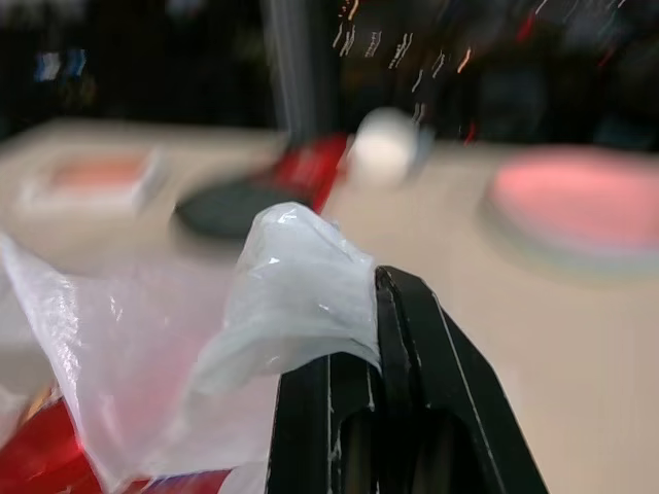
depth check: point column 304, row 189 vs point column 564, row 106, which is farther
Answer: Point column 564, row 106.
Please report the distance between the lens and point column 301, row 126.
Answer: 34.7 inches.
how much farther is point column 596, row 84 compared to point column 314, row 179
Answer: 13.7 inches.
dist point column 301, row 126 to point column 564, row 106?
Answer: 22.7 inches.
